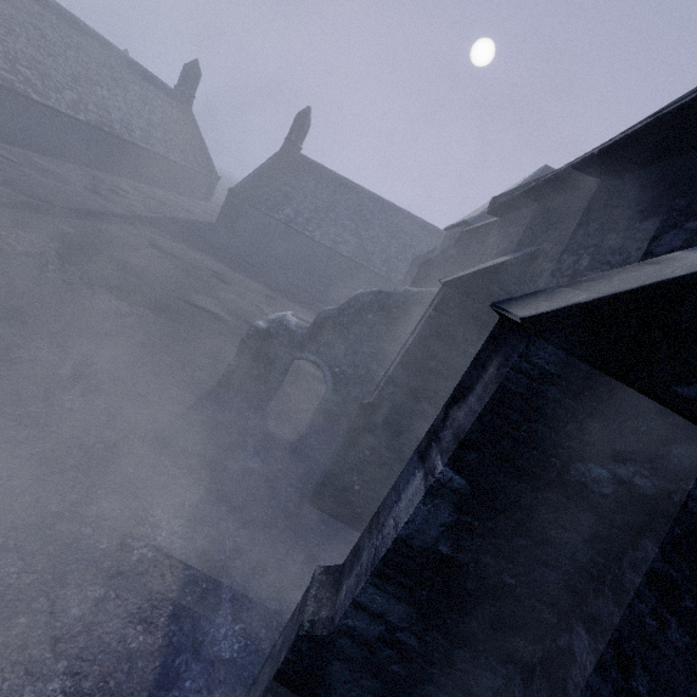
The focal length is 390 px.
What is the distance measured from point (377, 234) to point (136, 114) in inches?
897

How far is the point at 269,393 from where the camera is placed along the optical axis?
34.8 feet

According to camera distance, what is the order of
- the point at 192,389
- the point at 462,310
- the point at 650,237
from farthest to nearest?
the point at 192,389, the point at 462,310, the point at 650,237

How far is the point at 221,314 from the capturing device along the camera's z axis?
14.3 m

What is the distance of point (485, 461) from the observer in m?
2.21

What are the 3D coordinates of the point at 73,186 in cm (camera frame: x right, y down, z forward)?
(-1475, -872, 2053)

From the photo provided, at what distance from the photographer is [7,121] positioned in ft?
70.9

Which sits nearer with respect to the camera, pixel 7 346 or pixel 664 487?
pixel 664 487

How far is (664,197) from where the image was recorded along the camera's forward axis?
3504 millimetres

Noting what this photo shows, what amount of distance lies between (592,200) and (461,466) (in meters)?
4.56

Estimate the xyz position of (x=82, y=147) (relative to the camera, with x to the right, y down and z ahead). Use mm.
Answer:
(-18740, -14165, 26821)

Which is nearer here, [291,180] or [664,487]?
[664,487]

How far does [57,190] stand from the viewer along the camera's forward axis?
18.4 m

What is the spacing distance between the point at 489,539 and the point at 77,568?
15.6 ft

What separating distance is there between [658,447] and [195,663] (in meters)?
4.92

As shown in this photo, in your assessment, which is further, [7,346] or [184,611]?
[7,346]

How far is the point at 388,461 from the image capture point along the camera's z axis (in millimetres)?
7044

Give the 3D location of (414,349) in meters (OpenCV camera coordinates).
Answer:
(1.09, 0.01, 6.49)

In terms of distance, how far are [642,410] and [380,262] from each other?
3236 cm

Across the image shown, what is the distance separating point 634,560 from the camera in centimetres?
213

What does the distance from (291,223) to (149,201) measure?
1084 centimetres

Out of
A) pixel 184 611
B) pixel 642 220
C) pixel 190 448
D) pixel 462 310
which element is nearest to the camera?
pixel 642 220

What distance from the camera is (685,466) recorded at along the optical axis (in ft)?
6.79
